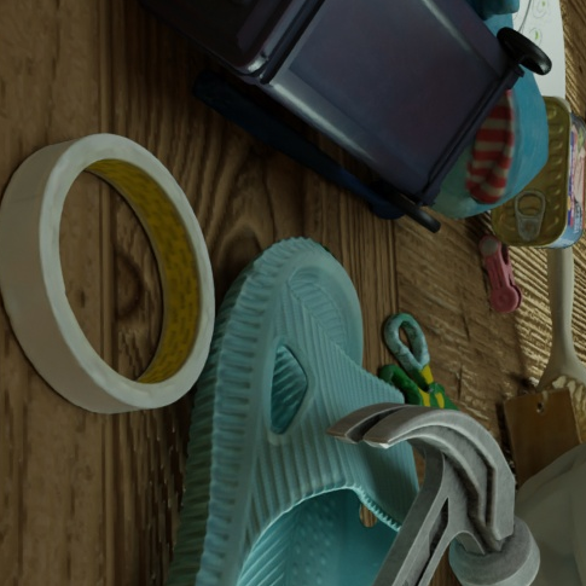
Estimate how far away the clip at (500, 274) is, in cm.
78.9
